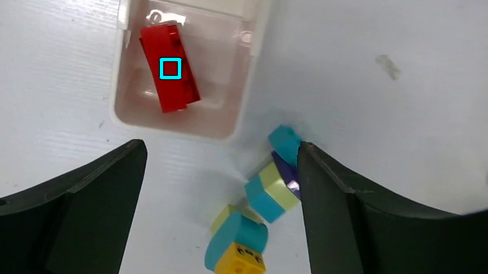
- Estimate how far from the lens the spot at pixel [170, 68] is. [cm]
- roughly 23.1 cm
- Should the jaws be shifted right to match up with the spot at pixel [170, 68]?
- no
